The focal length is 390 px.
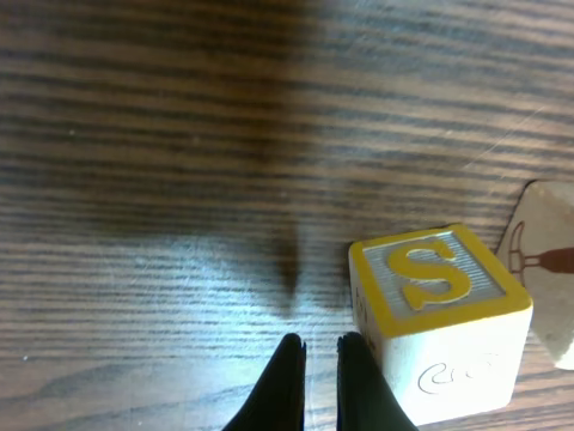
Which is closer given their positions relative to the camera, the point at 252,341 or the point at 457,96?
the point at 457,96

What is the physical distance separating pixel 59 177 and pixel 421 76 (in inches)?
2.90

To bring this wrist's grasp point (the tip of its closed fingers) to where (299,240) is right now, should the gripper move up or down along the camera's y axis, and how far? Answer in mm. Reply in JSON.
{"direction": "up", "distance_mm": 28}

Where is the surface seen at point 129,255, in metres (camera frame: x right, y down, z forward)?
(-0.035, 0.009, 0.090)

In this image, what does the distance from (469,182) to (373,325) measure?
0.130 ft

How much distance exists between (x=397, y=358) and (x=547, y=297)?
0.04m

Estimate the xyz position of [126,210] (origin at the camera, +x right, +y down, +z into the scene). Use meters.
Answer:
(-0.034, -0.001, 0.084)

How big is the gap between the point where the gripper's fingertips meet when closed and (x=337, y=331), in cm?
1.6

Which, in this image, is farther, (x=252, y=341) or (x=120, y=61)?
(x=252, y=341)

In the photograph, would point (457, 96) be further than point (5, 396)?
No

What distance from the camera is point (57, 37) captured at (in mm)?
67

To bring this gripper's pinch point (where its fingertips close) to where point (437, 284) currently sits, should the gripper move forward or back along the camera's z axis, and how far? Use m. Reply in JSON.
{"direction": "back", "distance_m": 0.018}

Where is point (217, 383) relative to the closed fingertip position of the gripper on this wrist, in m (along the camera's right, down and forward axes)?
(-0.027, 0.015, 0.021)

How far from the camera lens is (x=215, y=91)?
7.3cm

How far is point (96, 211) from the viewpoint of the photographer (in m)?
0.08

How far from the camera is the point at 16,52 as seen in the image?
0.223ft

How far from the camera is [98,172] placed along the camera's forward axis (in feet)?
0.26

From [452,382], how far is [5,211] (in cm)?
9.7

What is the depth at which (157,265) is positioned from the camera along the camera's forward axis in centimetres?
9.2

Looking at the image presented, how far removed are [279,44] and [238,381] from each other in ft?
0.30

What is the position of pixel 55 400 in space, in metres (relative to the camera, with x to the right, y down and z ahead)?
(-0.065, 0.052, 0.114)

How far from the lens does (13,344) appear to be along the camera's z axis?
4.00 inches

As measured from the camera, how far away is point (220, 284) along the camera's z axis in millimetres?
97

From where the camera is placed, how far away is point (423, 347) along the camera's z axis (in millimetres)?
70

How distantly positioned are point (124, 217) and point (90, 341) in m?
0.04
